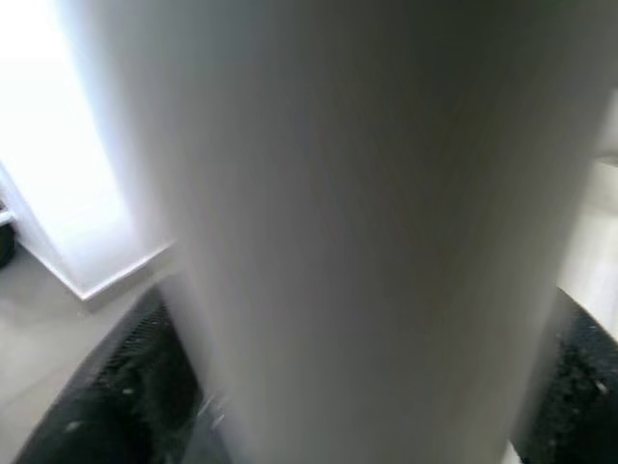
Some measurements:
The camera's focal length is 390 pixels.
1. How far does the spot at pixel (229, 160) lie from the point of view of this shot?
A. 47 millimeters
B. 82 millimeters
B
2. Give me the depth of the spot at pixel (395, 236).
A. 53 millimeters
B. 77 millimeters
B
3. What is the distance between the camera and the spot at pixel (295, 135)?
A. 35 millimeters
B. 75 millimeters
B
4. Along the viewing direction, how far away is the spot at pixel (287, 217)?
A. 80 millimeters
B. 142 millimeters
A
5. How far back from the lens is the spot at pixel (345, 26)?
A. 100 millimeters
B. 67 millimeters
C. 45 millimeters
B
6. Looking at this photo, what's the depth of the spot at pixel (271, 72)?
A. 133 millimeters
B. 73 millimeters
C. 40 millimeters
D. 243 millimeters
B
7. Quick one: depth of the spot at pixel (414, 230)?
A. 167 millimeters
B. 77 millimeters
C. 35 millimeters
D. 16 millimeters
B
